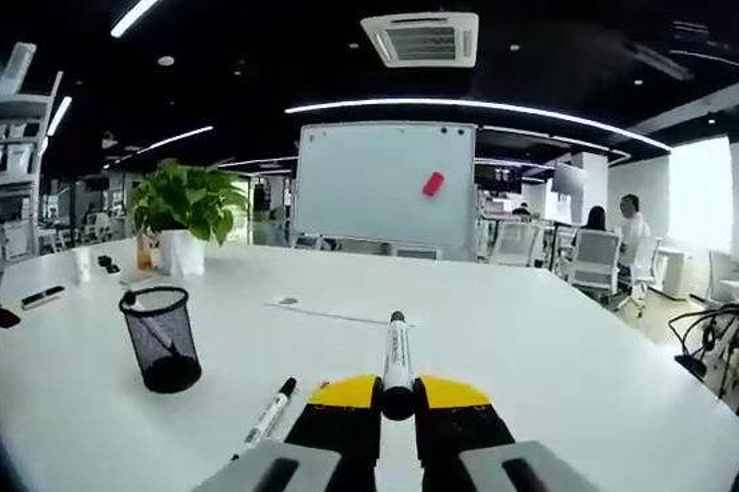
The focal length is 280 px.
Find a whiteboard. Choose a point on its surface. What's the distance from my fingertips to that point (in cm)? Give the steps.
Where the fingertips would meet: pixel (409, 366), depth ≈ 12.8 cm
Whiteboard: pixel (362, 178), depth ≈ 132.9 cm
Ahead = object depth - fingertip depth = 132.9 - 12.8 = 120.1 cm
Right of the fingertips ≈ -12.6 cm
Down from the fingertips ≈ -41.2 cm
Total distance = √(ahead² + right² + down²) = √(120.1² + (-12.6)² + (-41.2)²) = 127.6 cm
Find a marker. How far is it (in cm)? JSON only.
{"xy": [262, 431], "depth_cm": 18.3}
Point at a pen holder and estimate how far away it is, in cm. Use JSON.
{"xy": [155, 311], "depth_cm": 19.6}
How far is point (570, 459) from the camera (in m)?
0.151
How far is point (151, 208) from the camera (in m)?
0.502
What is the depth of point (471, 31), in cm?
172.2
